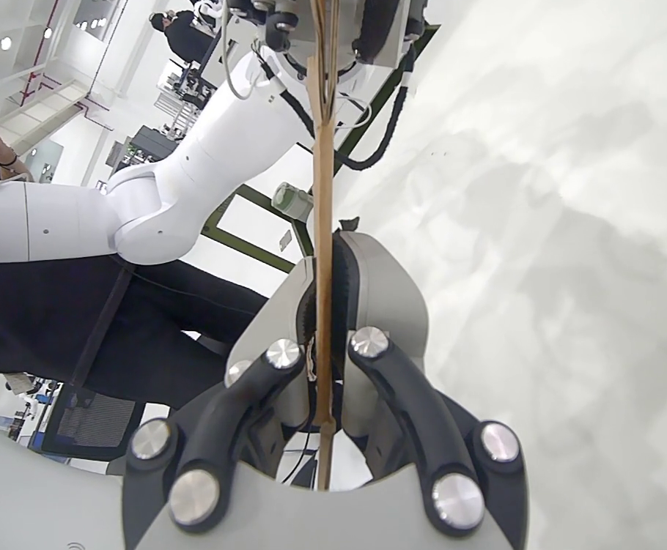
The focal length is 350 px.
Which one is deeper in the image, point (518, 301) or point (37, 332)?
=> Point (37, 332) is the farther one.
Nearer to camera: point (520, 66), or point (23, 21)?
=> Point (520, 66) is the nearer one.
Judge whether point (330, 298) lies more than 26 cm away from the camera.
=> nope
